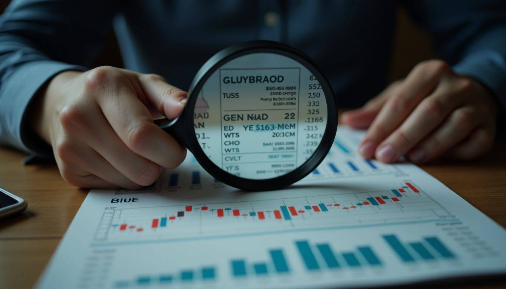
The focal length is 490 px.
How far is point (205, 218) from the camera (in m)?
0.284
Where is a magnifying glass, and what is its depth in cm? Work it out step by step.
Position in the image: (257, 116)
Edge pixels: (165, 130), (335, 102)
Size in the image = √((335 - 165)² + (130 - 102)²) = 172 px
Real size ≈ 10.6 cm
Depth = focal length × real size / size in the image = 490 × 10.6 / 172 = 30.2 cm
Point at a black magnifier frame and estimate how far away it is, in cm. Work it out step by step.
Position in the image: (196, 86)
Edge pixels: (155, 122), (336, 111)
Size in the image = √((336 - 155)² + (122 - 111)²) = 181 px
Real size ≈ 10.9 cm
Depth = focal length × real size / size in the image = 490 × 10.9 / 181 = 29.5 cm
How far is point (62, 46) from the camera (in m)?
0.453
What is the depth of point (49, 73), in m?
0.360
